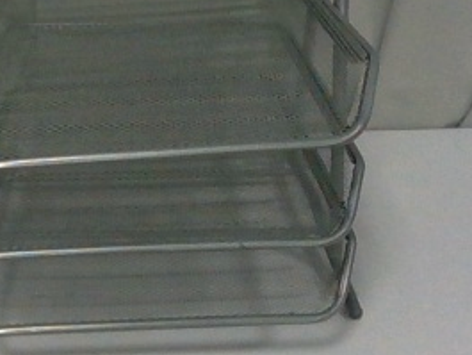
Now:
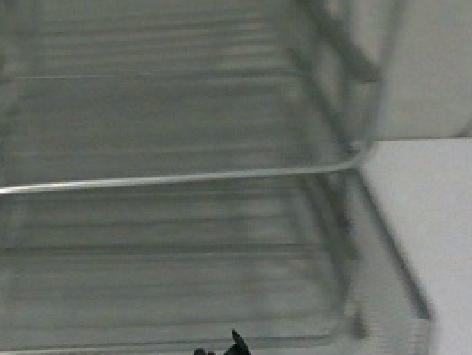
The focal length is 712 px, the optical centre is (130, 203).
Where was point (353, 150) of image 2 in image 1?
[346, 127]
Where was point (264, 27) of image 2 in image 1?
[259, 16]
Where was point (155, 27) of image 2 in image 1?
[151, 16]
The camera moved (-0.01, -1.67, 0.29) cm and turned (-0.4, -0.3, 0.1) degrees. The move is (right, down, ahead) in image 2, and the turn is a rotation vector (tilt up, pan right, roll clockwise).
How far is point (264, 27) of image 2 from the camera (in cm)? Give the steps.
Same point in image 1: (259, 16)
Lens distortion: small
Corrected for the turn = (259, 16) rotated by (0.4, 0.3, -0.1) degrees = (263, 10)
Parallax in y = 10 - 27 = -17 px
Pixels from centre = 10 - 203 = -193 px
Depth = (focal length * move down - pixels from centre * move ahead) / parallax = (712 * (-1.67) - (-193) * 0.29) / (-17) = (-1189.04 - (-55.97)) / (-17) = -1133.07 / (-17) = 66.7 cm
